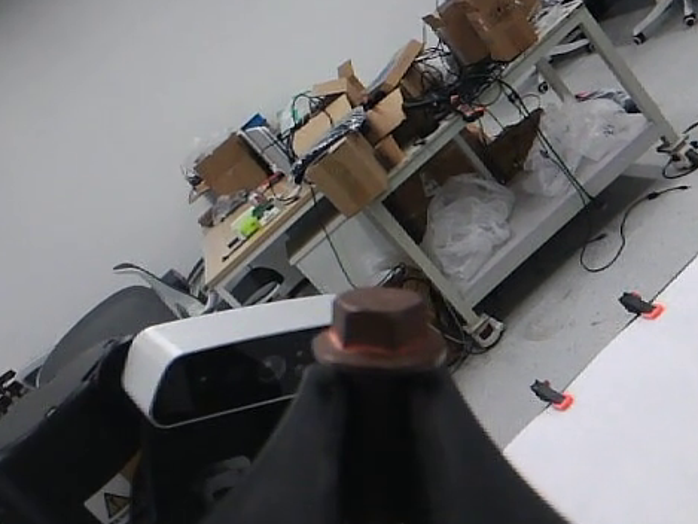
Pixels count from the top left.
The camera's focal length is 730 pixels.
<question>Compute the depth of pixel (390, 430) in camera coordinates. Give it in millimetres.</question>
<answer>111 millimetres</answer>
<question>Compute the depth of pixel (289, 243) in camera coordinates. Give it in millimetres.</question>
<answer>3247 millimetres</answer>
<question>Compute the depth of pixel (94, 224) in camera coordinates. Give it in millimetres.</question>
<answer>4509 millimetres</answer>
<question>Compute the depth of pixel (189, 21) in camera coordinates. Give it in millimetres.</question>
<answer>4475 millimetres</answer>
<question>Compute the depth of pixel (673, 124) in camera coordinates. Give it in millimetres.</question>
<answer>3043 millimetres</answer>
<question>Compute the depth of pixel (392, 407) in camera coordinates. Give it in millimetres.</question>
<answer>110 millimetres</answer>
